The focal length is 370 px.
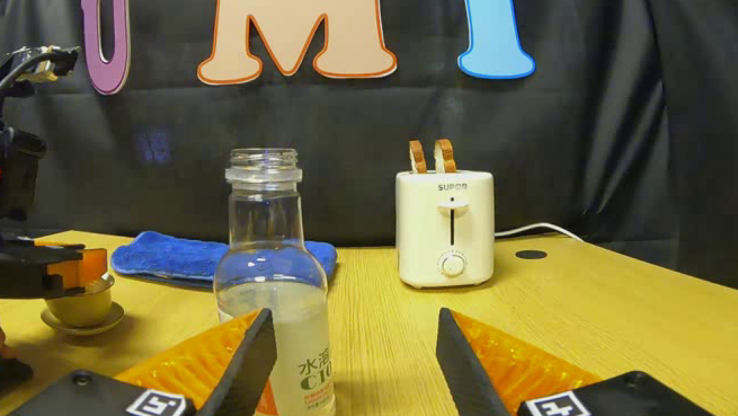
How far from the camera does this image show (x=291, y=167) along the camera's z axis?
0.178 metres

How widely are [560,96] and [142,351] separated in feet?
2.613

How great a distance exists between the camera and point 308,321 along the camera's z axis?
0.583ft

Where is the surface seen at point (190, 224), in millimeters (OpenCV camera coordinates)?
(-361, 49, 676)

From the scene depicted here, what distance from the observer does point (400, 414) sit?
0.721ft

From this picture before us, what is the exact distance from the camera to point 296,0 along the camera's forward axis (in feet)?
1.827

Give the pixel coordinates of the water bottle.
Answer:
(274, 275)

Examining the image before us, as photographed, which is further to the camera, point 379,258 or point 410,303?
point 379,258

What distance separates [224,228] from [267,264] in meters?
0.560

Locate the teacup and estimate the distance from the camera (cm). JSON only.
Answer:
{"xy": [82, 306], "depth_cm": 25.4}

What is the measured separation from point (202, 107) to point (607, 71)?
0.840 m

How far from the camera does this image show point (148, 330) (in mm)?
312

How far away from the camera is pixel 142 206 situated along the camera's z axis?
2.161 feet

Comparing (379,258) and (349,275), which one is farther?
(379,258)

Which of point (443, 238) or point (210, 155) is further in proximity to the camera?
point (210, 155)

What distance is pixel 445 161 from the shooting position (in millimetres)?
523

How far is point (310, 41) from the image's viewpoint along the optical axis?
58.2cm

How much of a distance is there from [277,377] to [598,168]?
73.1cm

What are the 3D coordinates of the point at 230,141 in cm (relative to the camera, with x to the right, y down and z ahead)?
(-25.9, -13.5, 62.6)
